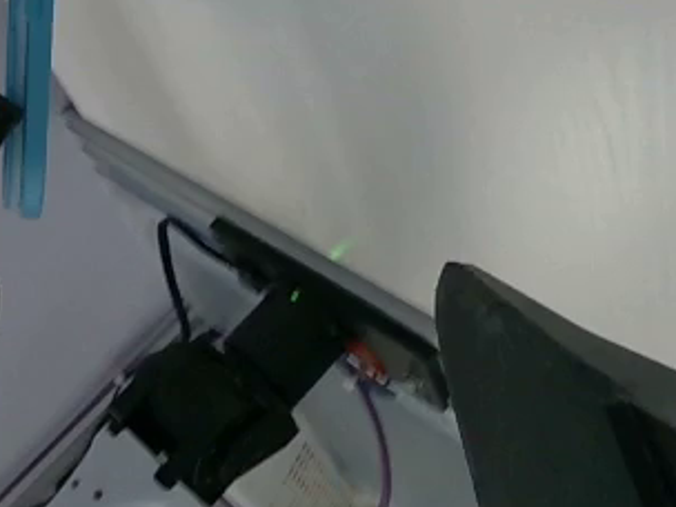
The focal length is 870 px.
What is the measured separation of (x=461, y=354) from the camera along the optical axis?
0.139 meters

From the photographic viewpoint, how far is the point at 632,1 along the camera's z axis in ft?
0.735

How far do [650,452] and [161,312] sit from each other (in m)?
0.890

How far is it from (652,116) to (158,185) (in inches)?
18.59

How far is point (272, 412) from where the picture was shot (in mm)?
537

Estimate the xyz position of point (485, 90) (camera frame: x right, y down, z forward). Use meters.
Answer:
(0.049, -0.055, 0.294)

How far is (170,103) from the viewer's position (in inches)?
20.40

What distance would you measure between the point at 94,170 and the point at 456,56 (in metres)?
0.574

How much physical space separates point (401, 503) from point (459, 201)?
60.5cm

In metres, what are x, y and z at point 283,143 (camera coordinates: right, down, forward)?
(-0.029, -0.057, 0.447)

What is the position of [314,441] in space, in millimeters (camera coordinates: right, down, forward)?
(-28, 195, 948)

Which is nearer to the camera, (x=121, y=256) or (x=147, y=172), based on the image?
(x=147, y=172)

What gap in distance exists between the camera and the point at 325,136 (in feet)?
1.332

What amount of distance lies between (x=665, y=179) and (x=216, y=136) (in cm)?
29.3

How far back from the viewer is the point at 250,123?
1.500ft

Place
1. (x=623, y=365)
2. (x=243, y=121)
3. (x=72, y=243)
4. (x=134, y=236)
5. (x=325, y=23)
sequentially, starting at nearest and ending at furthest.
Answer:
(x=623, y=365) → (x=325, y=23) → (x=243, y=121) → (x=72, y=243) → (x=134, y=236)

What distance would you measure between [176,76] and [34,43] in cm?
21.0

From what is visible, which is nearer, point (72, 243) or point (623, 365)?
point (623, 365)

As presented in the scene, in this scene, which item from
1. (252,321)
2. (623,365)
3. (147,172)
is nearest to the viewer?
(623,365)

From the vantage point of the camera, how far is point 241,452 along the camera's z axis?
1.721ft

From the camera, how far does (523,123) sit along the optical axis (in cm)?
29.4

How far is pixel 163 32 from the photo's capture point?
17.54 inches

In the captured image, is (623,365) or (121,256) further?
(121,256)
